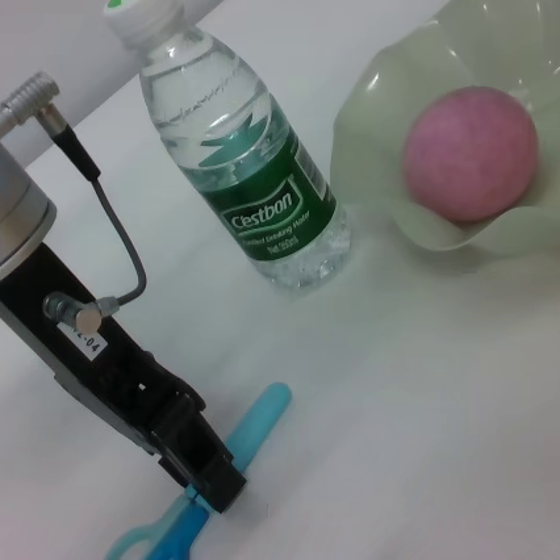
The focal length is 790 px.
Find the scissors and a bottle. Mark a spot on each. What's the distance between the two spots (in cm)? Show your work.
Scissors: at (256, 426), depth: about 37.6 cm
Bottle: at (242, 180), depth: about 38.6 cm
Offset in the image plane: about 11.7 cm
Depth offset = 38.6 - 37.6 = 1.0 cm
Straight-line distance = sqrt(offset in the image plane^2 + depth offset^2) = sqrt(11.7^2 + 1.0^2) = 11.7 cm
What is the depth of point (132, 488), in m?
0.40
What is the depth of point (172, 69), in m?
0.36
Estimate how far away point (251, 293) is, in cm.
45.9
